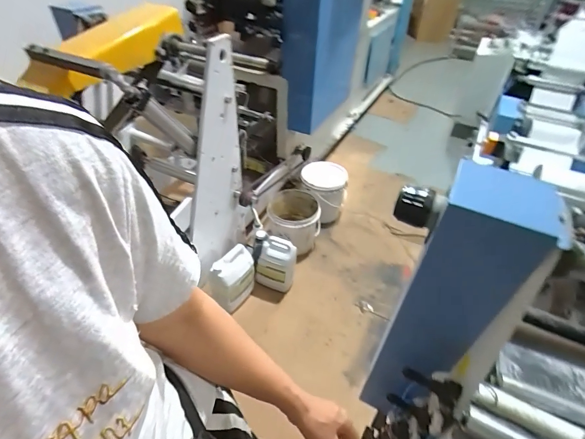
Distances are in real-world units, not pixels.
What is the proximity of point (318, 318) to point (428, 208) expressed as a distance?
1086 millimetres

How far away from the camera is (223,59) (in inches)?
44.30

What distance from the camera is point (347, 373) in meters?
1.295

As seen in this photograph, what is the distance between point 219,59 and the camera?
112.3 cm

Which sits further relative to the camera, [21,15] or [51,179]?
[21,15]

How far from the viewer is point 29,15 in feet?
4.228

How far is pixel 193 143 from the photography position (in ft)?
3.787

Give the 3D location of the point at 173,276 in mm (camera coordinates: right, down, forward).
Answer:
(-94, 45, 258)

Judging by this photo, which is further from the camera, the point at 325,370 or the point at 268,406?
the point at 325,370

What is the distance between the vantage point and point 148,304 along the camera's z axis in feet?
0.833

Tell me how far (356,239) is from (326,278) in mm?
419

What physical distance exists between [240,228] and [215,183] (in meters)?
0.366

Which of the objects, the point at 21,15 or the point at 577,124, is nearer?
the point at 21,15

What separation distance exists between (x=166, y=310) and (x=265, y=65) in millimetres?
1730

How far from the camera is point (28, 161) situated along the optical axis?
0.480 feet

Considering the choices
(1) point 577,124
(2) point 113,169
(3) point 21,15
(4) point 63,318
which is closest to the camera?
(4) point 63,318

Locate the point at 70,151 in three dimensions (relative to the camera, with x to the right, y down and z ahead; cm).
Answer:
(-10.8, -3.3, 15.9)

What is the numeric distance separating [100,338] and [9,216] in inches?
2.72

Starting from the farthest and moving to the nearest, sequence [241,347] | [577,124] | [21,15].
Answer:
[577,124], [21,15], [241,347]

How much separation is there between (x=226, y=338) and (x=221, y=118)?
40.36 inches

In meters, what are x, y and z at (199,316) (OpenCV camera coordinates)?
(-0.108, 0.113, 0.381)

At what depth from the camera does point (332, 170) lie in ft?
6.097

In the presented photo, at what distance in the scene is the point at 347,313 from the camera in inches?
59.70
